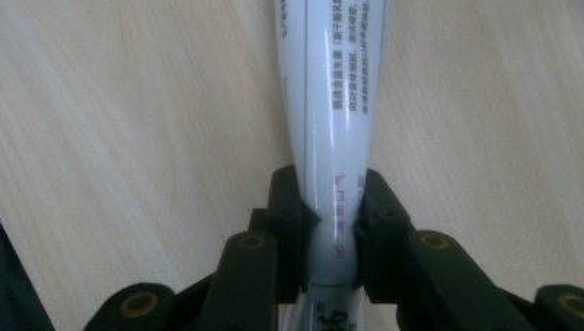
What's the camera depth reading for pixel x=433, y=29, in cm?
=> 11.6 cm
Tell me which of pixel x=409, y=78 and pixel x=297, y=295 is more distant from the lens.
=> pixel x=409, y=78
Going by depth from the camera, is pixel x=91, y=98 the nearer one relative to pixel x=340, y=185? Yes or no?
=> no
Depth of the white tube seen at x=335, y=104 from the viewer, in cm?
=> 7.5 cm
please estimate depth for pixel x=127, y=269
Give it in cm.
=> 12.2 cm
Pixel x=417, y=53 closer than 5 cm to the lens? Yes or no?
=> no
